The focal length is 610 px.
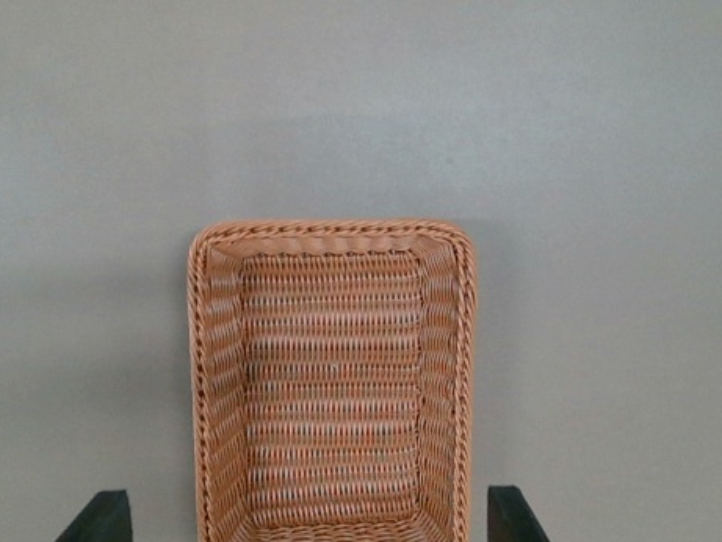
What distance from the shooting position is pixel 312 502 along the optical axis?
58.2cm

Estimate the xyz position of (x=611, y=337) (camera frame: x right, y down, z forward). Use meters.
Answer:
(0.239, 0.064, 0.581)

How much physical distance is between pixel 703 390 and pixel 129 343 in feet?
1.819

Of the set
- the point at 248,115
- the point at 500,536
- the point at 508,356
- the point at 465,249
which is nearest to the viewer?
the point at 500,536

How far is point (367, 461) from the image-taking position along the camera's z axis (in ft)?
1.904

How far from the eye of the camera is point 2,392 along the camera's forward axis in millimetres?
563

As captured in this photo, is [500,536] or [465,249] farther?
[465,249]

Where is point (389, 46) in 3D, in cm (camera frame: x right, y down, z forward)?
(2.5, -20.0, 54.1)

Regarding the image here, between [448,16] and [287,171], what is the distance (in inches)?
7.82

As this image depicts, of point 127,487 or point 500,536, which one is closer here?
point 500,536

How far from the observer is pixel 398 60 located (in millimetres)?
543

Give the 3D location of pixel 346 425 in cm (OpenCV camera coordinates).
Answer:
(-1.3, 14.7, 57.5)

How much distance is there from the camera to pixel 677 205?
0.569 metres

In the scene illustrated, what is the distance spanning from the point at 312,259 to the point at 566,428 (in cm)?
29.6

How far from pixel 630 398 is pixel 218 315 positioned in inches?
15.76

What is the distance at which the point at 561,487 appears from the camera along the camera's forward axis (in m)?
0.596

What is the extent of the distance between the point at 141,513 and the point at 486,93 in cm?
51.4

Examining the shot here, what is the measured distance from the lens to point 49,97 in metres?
0.535

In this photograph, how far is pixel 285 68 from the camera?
1.772 feet

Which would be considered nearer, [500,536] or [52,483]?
[500,536]

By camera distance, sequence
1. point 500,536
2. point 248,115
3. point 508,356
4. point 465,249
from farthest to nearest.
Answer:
point 508,356, point 248,115, point 465,249, point 500,536

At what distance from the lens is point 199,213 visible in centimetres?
55.2

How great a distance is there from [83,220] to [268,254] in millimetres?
172
